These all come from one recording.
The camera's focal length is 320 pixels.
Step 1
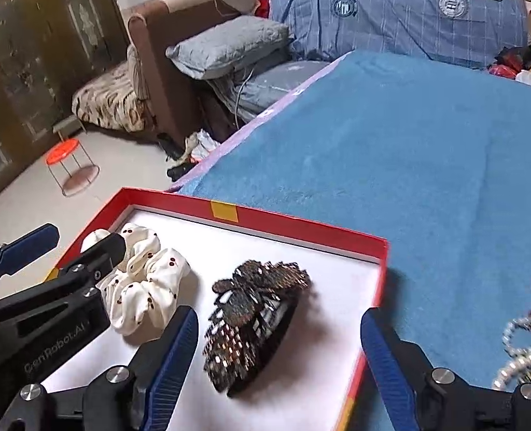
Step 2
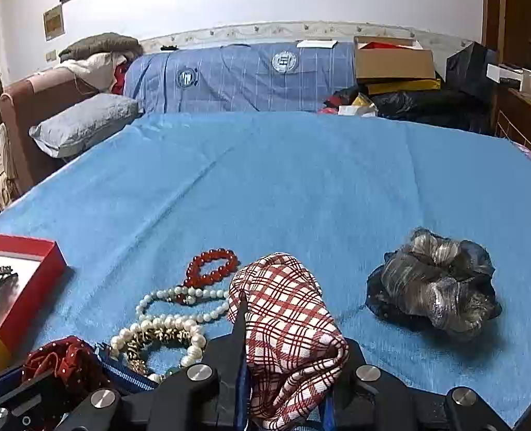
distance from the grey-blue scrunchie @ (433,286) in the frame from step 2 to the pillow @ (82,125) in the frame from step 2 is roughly 169.8 cm
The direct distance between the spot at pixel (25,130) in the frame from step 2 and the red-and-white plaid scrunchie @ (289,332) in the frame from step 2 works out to 188.0 cm.
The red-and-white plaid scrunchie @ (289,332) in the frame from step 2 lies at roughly 8.7 cm from the camera.
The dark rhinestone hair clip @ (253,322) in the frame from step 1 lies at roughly 16.5 cm from the camera.
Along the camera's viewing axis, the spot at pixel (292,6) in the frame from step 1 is 153.6 cm out.
